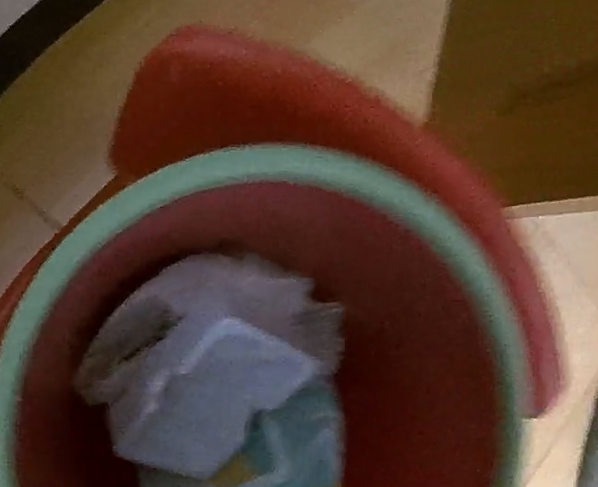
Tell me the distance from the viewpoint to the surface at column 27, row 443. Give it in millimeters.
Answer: 205 mm
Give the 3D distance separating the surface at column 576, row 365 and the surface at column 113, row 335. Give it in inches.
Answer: 32.9 in
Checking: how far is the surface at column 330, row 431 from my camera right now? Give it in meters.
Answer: 0.345 m
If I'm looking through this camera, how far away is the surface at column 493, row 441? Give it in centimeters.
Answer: 26.1 cm
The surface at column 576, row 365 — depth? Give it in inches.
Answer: 34.2 in
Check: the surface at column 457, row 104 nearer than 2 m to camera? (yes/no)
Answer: yes
